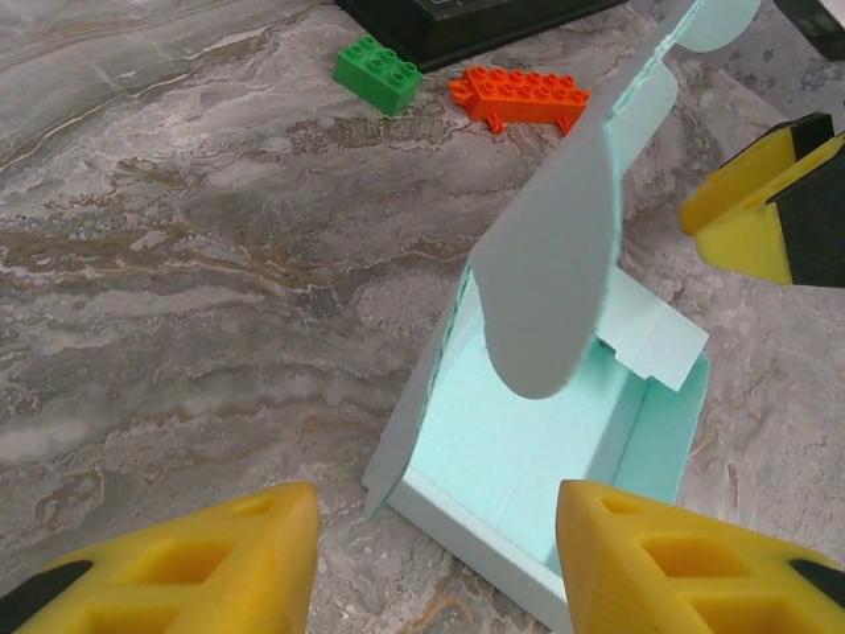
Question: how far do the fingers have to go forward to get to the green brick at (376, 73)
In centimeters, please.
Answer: 29.1 cm or so.

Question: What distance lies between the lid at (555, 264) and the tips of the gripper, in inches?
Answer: Estimated at 1.9 in.

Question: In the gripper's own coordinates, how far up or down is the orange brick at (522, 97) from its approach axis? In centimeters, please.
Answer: Move 5.5 cm up.

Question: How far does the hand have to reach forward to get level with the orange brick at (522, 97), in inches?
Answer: That'd be 13.1 in.

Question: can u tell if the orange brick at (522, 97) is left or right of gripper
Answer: Right.

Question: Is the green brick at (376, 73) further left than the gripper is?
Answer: yes

